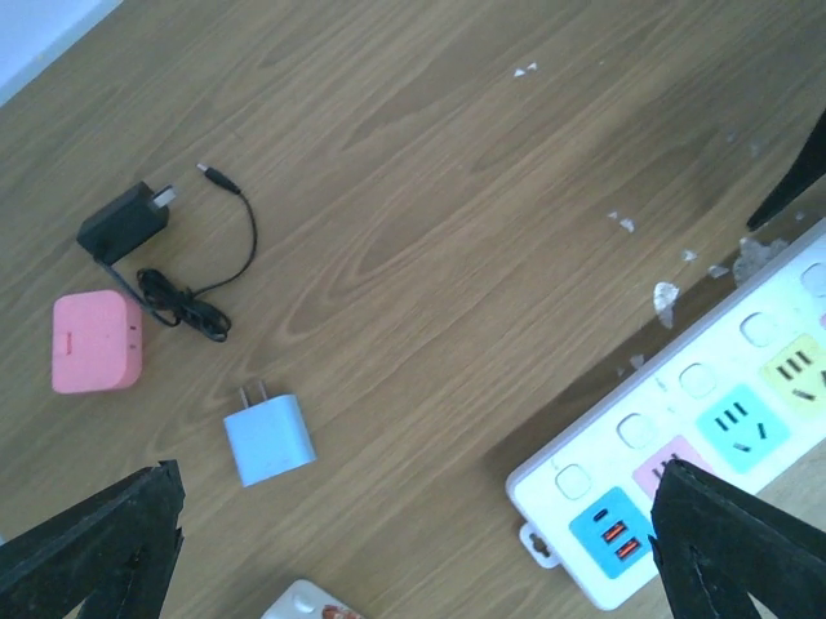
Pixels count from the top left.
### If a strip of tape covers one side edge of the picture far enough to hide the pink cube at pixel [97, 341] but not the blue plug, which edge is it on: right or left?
left

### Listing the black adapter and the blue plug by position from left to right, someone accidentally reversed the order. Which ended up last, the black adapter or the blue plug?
the black adapter

